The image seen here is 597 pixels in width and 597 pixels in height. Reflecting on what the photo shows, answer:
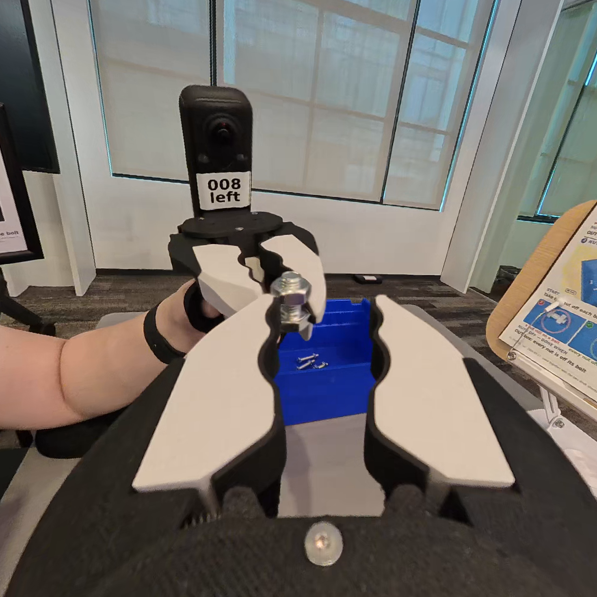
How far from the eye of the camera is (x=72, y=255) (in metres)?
2.31

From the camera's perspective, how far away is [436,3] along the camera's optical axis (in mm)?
2672

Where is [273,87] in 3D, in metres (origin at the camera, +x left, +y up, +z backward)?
(0.172, 1.609, -2.639)

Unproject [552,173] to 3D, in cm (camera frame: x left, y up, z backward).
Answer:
(-293.1, 142.6, -357.3)

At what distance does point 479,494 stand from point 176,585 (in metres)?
0.05

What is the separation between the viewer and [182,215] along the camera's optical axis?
2.76 meters

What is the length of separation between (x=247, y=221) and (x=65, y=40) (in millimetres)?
2818

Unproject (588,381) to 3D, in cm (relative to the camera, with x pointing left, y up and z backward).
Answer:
(-32.5, -9.3, -33.1)

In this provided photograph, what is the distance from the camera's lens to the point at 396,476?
67mm

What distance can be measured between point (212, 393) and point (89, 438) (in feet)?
1.31

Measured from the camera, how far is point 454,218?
11.152 ft

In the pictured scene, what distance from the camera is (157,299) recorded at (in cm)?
244.8

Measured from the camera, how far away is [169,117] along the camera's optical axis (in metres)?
2.56

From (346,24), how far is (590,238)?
2.98m

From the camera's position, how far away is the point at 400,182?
3.19 m

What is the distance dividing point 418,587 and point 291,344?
58.3 cm

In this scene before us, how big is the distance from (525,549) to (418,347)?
5.4 cm

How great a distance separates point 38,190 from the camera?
2275mm
